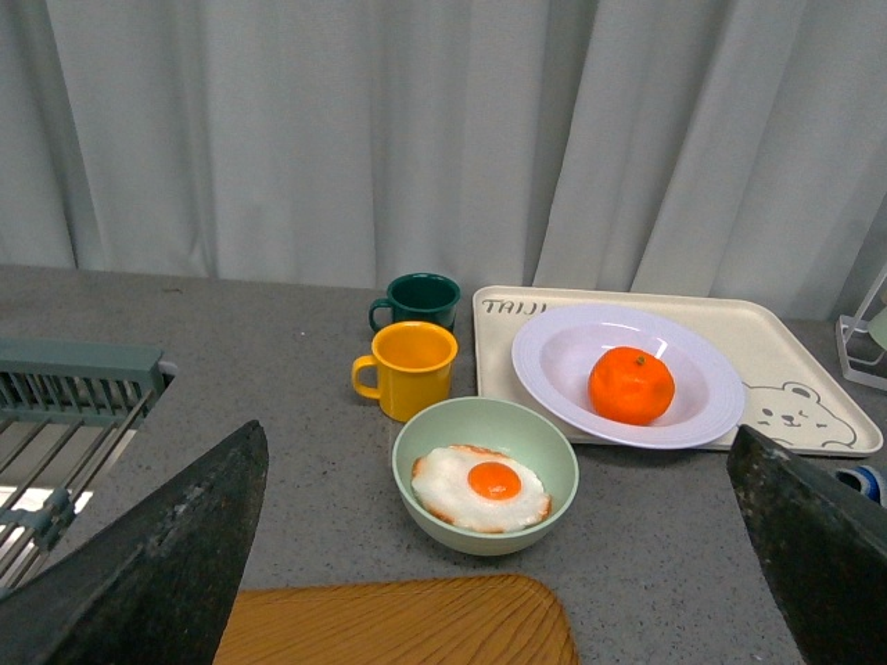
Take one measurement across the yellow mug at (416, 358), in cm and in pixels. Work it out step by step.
Physical span ~ 9.3 cm
Endpoints: (380, 406), (441, 327)
Apparent span = sqrt((441 - 380)**2 + (406 - 327)**2) = 100 px
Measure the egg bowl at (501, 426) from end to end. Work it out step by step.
Physical span ~ 13.3 cm
Endpoints: (394, 475), (578, 475)
Apparent span = 578 - 394 = 184 px
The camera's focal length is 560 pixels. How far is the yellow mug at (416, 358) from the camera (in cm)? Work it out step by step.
Depth = focal length * physical span / apparent span = 560 * 9.3 / 100 = 52.1 cm
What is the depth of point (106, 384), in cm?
58.0
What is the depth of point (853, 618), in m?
0.07
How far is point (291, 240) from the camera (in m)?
0.69
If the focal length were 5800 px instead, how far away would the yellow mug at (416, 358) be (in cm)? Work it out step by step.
Depth = focal length * physical span / apparent span = 5800 * 9.3 / 100 = 539.4 cm
